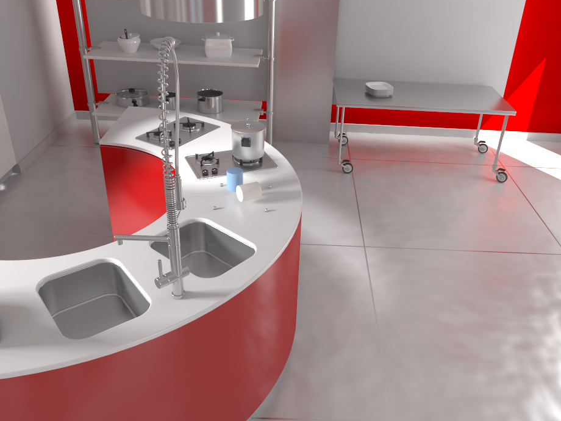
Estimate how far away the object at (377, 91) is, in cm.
486.9
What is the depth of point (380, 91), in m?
4.854
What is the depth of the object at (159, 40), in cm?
487.3
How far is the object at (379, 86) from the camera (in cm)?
484.9
